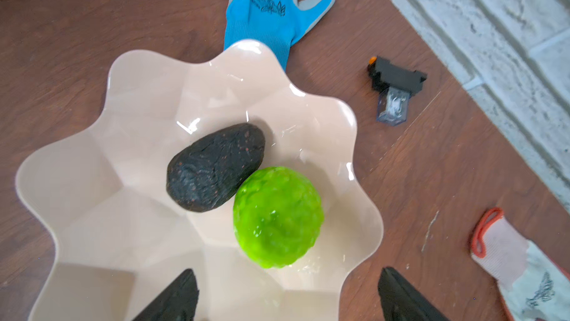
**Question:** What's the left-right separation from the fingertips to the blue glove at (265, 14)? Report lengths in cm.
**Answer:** 2.3 cm to the left

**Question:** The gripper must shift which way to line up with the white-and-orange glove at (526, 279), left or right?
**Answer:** right

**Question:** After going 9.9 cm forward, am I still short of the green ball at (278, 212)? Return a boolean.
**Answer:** false

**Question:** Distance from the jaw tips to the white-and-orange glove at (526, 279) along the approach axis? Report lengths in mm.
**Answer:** about 105 mm

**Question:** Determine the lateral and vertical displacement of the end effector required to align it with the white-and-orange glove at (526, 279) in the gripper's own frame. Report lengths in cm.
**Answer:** 29.6 cm to the right / 15.3 cm down

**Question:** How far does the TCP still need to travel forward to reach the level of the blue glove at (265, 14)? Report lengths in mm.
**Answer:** about 232 mm

